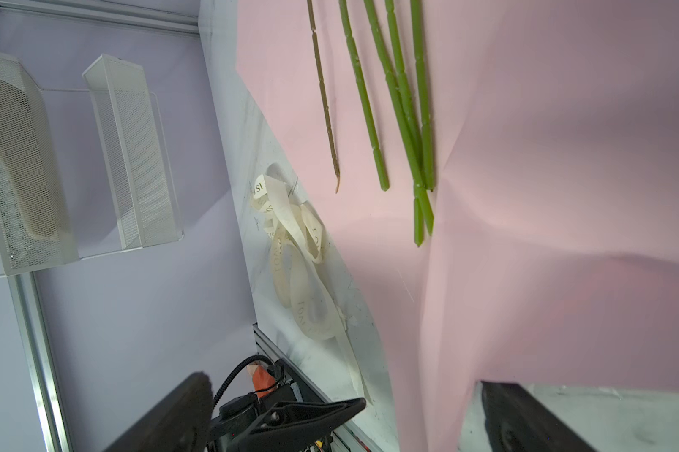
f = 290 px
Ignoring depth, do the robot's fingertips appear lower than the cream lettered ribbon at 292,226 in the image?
Yes.
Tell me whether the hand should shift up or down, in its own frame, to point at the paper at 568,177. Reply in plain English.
In the gripper's frame, pointing straight at the paper at 568,177 requires the gripper to move up.
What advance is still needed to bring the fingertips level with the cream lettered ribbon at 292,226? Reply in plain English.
Only counting the approach direction, the cream lettered ribbon at 292,226 is forward of the fingertip plane by 25.0 cm.
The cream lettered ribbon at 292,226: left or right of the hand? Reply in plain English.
In the photo, the cream lettered ribbon at 292,226 is found to the left of the gripper.
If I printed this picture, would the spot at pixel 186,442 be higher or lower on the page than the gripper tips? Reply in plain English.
The spot at pixel 186,442 is lower in the picture.
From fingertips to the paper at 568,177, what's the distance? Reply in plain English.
The paper at 568,177 sits 11.9 cm from the gripper's fingertips.
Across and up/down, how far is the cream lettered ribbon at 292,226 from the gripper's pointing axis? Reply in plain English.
The in-plane displacement from the gripper axis to the cream lettered ribbon at 292,226 amounts to 5.7 cm left and 7.6 cm down.
